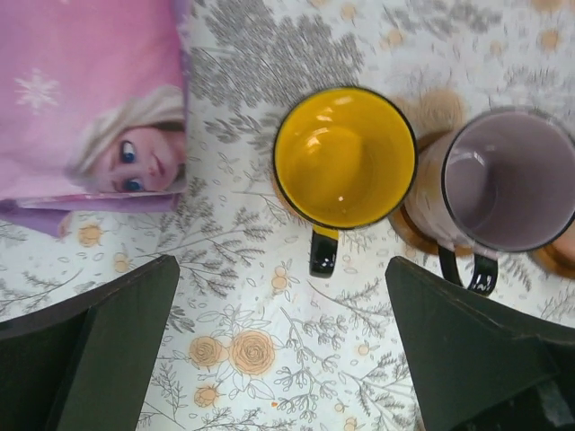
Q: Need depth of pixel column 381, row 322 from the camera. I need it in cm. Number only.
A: 30.2
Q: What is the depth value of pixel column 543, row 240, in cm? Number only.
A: 20.8
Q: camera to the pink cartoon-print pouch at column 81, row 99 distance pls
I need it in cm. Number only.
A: 27.3
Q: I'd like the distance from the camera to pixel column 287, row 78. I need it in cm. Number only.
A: 30.3
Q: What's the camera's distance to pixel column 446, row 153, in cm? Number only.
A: 20.7
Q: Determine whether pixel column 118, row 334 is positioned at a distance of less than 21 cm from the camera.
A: Yes.
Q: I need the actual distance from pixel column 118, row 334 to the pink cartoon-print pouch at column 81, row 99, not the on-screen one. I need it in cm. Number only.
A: 24.4
